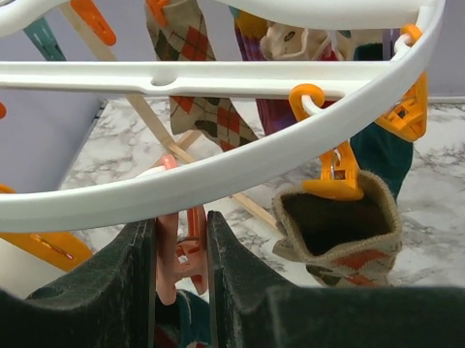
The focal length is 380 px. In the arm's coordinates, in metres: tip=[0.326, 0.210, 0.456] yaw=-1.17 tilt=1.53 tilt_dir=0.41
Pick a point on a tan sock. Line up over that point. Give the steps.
Tan sock: at (354, 247)
Where the gripper would land: (181, 220)
Error right in the picture ≈ 0.061 m
Error up in the picture ≈ 0.005 m (measured in the arm's xy plane; from this camera angle, the point appears below the landing spot)
Picture right, in the arm's axes = (cos(yaw), sin(yaw)) = (cos(-1.17), sin(-1.17)) = (0.390, -0.921)
Picture up, in the arm's axes = (-sin(yaw), cos(yaw)) = (0.921, 0.390)
Move = error right · picture right + error up · picture up = 0.061 · (0.390, -0.921) + 0.005 · (0.921, 0.390) = (0.028, -0.054) m
Target = tip + move = (0.326, 0.210) + (0.028, -0.054) = (0.354, 0.156) m
Length of the move = √(0.028² + (-0.054)²) = 0.061 m
Lined up before the move (within 0.02 m)? 0.061 ≥ 0.02, so no
